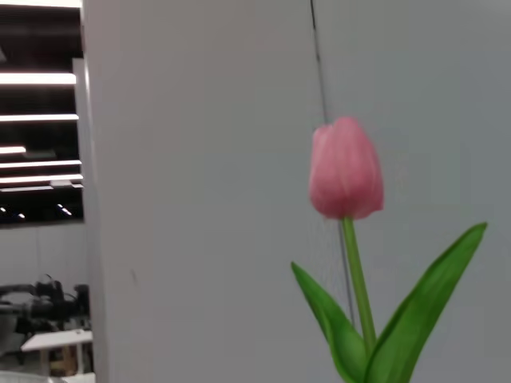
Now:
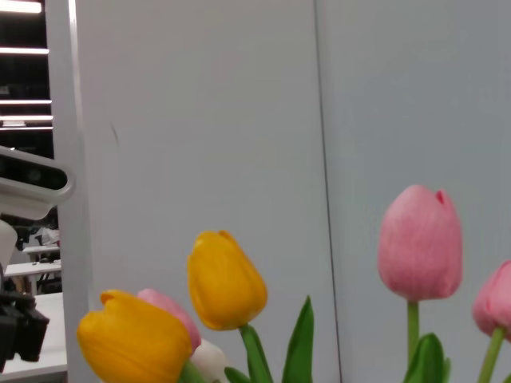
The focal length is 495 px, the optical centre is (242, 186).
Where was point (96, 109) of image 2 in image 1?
[115, 252]
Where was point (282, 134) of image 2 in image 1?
[301, 257]
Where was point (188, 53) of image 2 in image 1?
[205, 187]
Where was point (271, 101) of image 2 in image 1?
[288, 225]
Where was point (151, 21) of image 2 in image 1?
[167, 160]
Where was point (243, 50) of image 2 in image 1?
[258, 178]
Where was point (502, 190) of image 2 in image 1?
out of view
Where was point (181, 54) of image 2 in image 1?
[198, 189]
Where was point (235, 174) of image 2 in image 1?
[255, 303]
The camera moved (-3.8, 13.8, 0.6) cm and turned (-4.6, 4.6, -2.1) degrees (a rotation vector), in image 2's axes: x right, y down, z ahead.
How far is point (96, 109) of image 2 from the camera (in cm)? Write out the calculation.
In image 1: (115, 252)
Lens distortion: small
With the camera's turn undone = (115, 252) rotated by (4.6, -4.6, 2.1) degrees = (71, 207)
Shift in y = 207 − 109 = 98 px
Pixels from centre = 207 − 186 = 21 px
Depth = (focal length × move down − pixels from centre × move ahead) / shift = (495 × 13.8 − 21 × 0.6) / 98 = (6831 − 12.6) / 98 = 6818.4 / 98 = 69.6 cm
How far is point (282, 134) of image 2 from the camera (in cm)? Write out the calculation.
In image 1: (301, 257)
Lens distortion: small
With the camera's turn undone = (301, 257) rotated by (4.6, -4.6, 2.1) degrees = (259, 218)
Shift in y = 218 − 134 = 84 px
Pixels from centre = 218 − 186 = 32 px
Depth = (focal length × move down − pixels from centre × move ahead) / shift = (495 × 13.8 − 32 × 0.6) / 84 = (6831 − 19.2) / 84 = 6811.8 / 84 = 81.1 cm
